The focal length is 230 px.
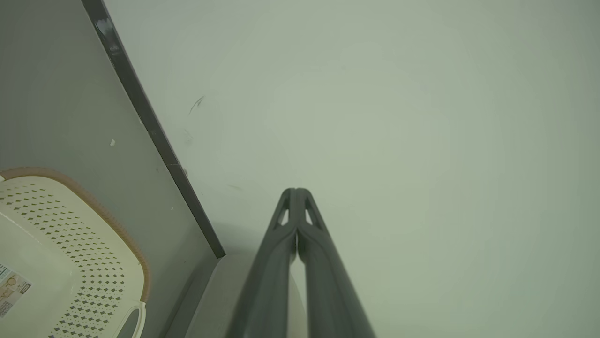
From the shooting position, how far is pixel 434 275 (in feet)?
2.534

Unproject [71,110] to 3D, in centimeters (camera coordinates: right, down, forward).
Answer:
(-42.8, -9.8, 39.9)

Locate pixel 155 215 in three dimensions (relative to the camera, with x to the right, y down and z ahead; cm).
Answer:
(-38.6, 13.9, 59.5)

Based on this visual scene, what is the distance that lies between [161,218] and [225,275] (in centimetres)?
23.7

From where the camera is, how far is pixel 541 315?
2.518 feet

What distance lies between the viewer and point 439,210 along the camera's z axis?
0.622m

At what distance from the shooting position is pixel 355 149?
1.856 feet

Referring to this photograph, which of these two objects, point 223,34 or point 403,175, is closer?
point 223,34

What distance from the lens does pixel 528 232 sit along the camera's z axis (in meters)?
0.618

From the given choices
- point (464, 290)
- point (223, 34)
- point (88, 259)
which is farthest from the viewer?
point (464, 290)

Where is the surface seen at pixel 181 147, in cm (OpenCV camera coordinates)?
(-33.1, -4.2, 62.5)

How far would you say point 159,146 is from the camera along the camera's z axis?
61.5cm

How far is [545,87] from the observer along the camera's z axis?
1.386ft

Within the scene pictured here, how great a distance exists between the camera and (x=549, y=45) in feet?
1.258

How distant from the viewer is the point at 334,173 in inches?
24.05

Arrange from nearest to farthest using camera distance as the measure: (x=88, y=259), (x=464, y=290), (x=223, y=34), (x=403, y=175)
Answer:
1. (x=88, y=259)
2. (x=223, y=34)
3. (x=403, y=175)
4. (x=464, y=290)

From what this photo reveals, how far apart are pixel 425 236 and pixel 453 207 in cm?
13.1

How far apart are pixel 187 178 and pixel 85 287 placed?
0.358 m

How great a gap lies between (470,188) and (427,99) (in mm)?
273

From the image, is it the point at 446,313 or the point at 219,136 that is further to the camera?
the point at 446,313

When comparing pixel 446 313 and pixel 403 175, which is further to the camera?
pixel 446 313

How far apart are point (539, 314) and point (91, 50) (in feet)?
5.140

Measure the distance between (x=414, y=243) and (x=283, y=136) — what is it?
1.736ft
